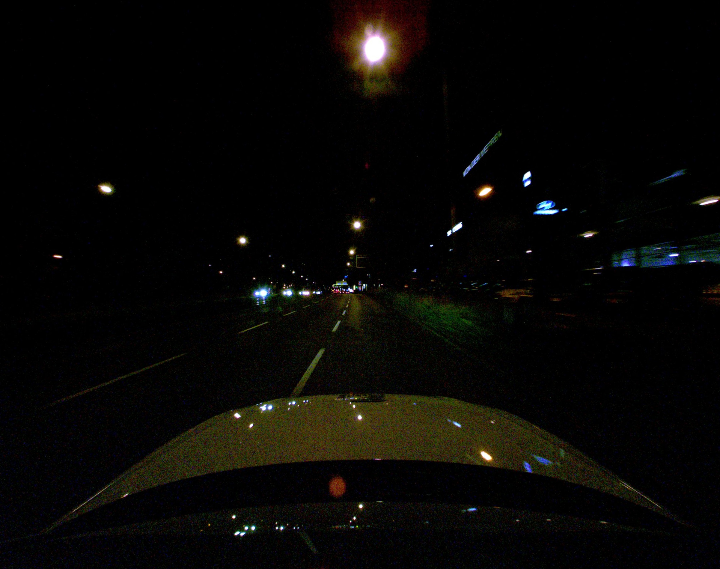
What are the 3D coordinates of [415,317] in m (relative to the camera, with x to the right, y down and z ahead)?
(2.48, 1.46, 13.03)

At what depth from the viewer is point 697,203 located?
14.7 metres

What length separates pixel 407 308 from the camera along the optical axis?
17.2 meters

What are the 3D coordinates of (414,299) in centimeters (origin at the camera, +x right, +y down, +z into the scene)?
(337, 93, 1798)

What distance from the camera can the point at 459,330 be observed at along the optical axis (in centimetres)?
780

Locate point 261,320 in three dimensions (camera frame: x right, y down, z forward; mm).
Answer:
(-4514, 1640, 13211)

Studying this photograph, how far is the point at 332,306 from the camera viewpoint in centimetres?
2221

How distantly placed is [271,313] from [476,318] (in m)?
12.0

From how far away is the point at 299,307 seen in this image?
21.2 meters

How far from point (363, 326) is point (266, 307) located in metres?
13.0

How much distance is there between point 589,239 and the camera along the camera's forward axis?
23381 millimetres

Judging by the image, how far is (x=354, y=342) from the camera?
25.7 feet

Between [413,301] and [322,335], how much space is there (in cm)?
997

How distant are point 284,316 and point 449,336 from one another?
9.80m

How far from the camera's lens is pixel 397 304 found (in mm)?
19813

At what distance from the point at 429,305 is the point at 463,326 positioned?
4.76 m

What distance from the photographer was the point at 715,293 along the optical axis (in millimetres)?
7193

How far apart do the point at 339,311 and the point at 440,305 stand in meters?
8.69
